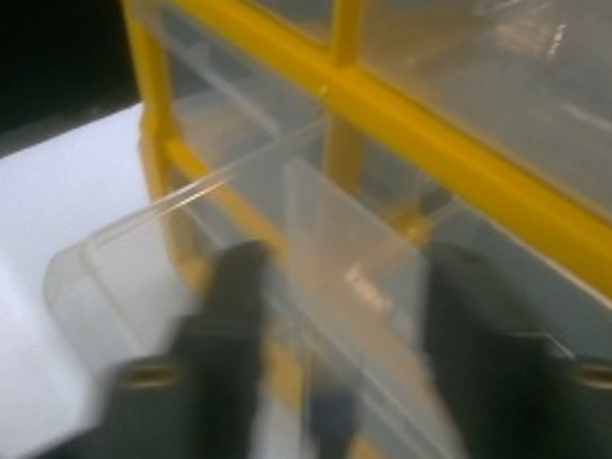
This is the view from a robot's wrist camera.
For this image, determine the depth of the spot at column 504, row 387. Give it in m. approx. 0.074 m
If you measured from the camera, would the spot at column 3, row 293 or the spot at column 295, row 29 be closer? the spot at column 295, row 29
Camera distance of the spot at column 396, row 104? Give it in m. approx. 0.154 m
